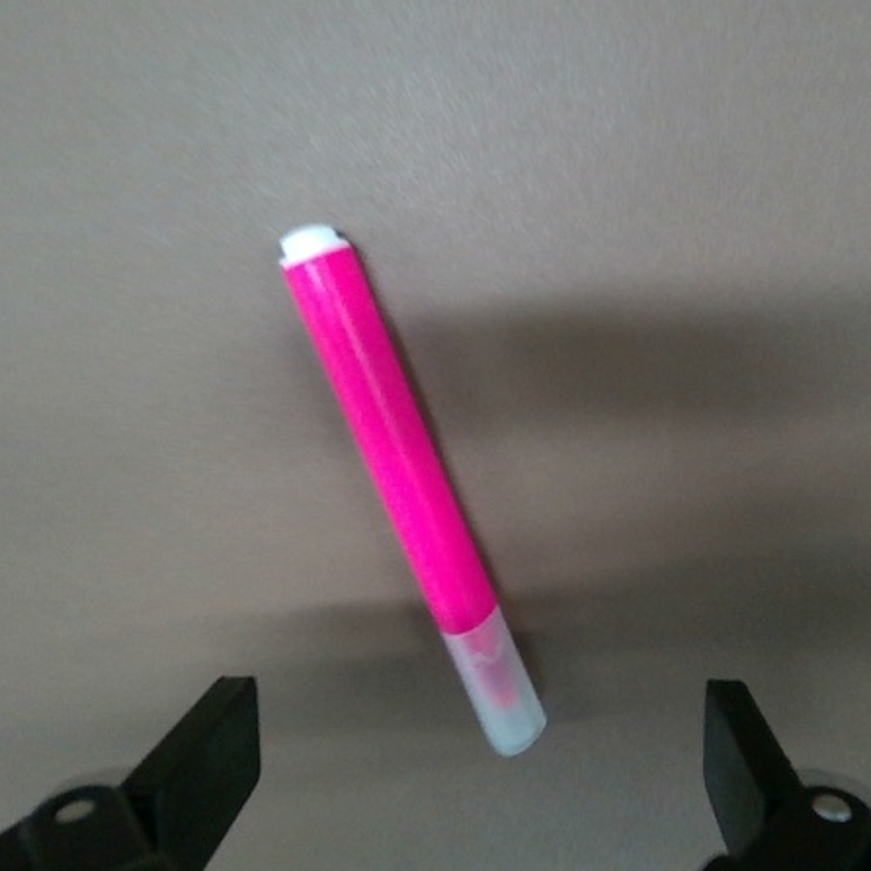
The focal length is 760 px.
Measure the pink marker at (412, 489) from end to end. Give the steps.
Actual span ~ 13.9 cm
Endpoints: (305, 227), (519, 751)
Span in the image = sqrt((519 - 305)**2 + (751 - 227)**2) = 566 px
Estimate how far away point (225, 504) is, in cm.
17.9
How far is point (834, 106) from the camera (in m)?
0.156
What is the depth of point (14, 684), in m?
0.192
